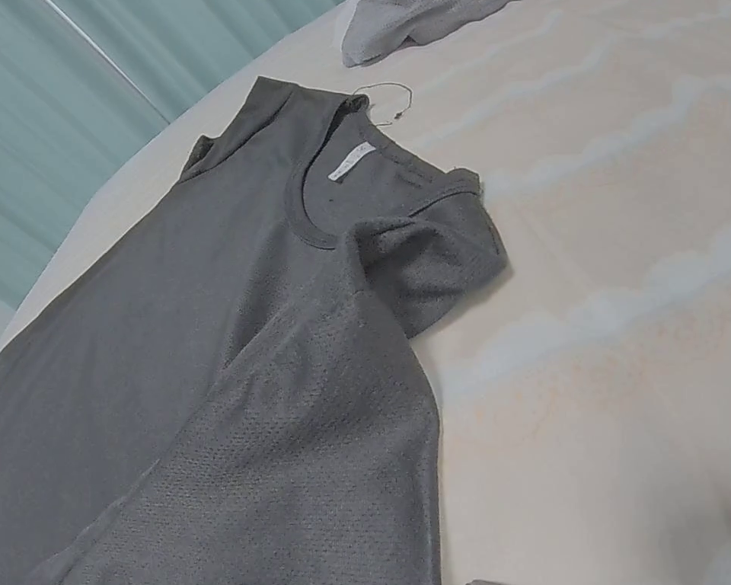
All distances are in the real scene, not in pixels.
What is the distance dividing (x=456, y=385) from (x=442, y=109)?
19.1cm

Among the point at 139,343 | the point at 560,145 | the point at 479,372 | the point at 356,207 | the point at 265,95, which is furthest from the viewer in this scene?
the point at 265,95

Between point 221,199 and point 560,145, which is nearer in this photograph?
point 560,145

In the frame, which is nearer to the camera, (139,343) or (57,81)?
(139,343)

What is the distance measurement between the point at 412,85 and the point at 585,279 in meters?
0.229

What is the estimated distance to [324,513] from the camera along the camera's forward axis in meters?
0.095

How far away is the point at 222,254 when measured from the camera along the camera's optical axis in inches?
9.83

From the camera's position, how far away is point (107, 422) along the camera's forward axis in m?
0.203

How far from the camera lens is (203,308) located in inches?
8.53

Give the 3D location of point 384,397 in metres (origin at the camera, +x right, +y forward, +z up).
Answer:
(0.006, 0.110, -0.029)

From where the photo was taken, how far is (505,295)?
0.433 feet

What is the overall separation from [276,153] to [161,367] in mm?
199

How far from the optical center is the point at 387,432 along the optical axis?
106mm

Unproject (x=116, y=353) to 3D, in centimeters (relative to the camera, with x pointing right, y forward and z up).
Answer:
(-18.0, 24.9, -3.8)

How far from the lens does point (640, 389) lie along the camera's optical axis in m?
0.093

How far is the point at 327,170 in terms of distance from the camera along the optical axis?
0.839ft

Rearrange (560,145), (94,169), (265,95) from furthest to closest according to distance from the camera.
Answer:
(94,169) → (265,95) → (560,145)

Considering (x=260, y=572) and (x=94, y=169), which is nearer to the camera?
(x=260, y=572)

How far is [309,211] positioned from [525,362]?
0.518ft

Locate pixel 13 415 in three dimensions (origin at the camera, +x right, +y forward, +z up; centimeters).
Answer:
(-37.5, 30.1, -11.2)

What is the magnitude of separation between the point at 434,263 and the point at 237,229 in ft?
0.547

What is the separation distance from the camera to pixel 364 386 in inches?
4.34

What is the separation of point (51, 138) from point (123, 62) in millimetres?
512
